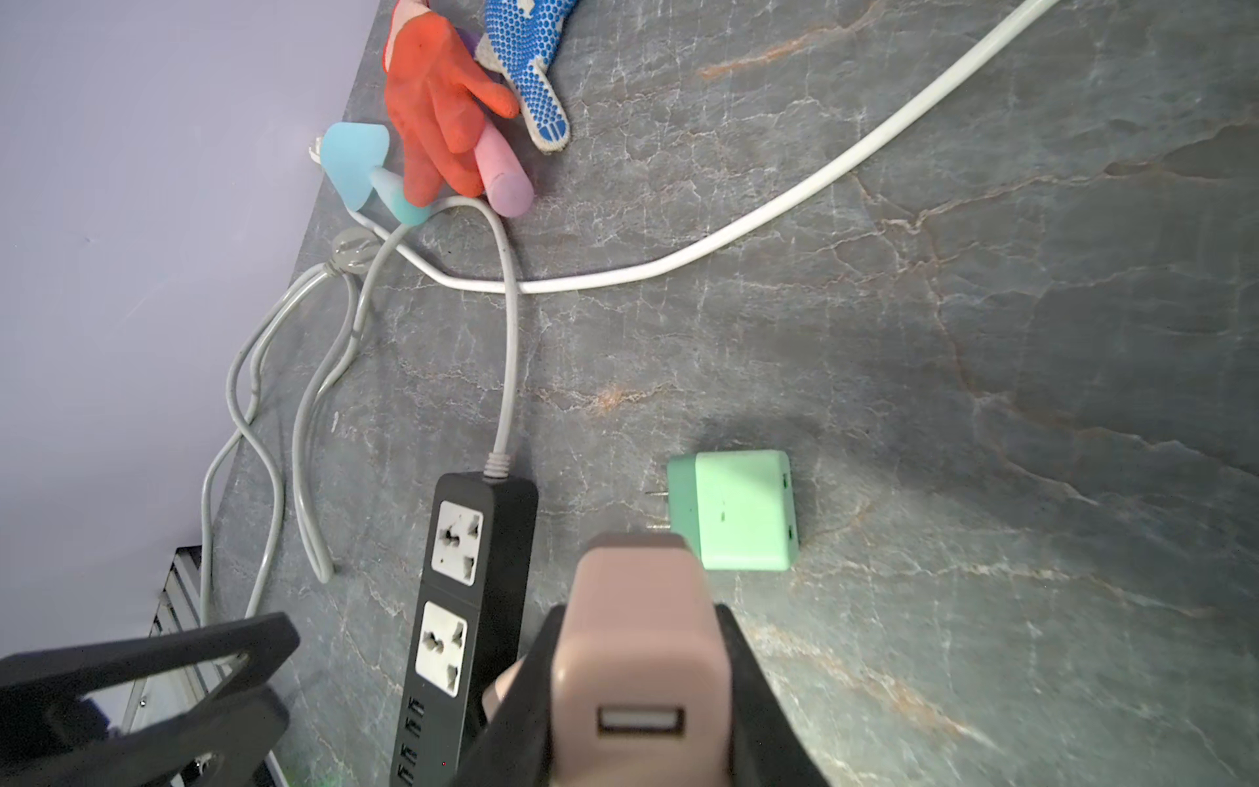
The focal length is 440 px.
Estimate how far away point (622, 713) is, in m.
0.063
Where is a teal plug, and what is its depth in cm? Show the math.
Location: (732, 509)
Opposite edges: (669, 513), (794, 509)
Span in pixels = sqrt((794 - 669)^2 + (513 - 509)^2) = 125 px
True span ≈ 4.7 cm
Distance = focal length * true span / span in pixels = 440 * 4.7 / 125 = 16.5 cm
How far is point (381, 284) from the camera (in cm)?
36.6
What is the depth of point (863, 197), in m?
0.185
